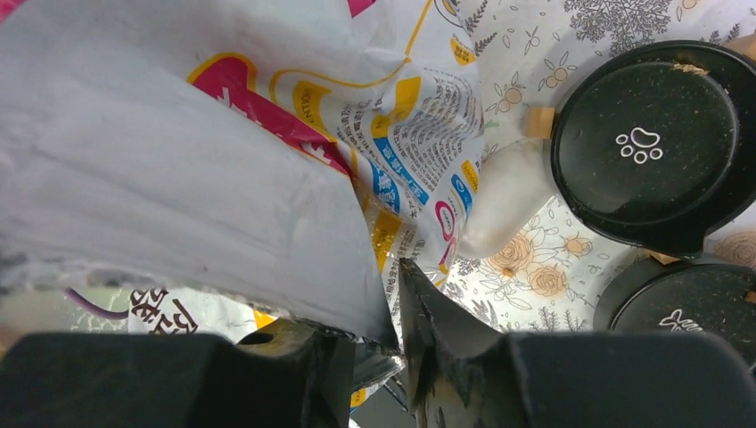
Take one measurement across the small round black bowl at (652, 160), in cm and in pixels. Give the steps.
Actual span ~ 13.3 cm
Edge pixels: (653, 45), (653, 250)
Apparent span = 250 - 45 = 205 px
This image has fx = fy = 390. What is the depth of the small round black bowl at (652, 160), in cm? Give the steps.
Depth = focal length * actual span / apparent span = 390 * 13.3 / 205 = 25.3 cm
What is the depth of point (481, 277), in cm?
34.3
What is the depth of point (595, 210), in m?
0.29
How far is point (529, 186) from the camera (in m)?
0.32
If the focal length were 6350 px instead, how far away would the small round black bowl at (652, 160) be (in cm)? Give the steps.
Depth = focal length * actual span / apparent span = 6350 * 13.3 / 205 = 412.0 cm
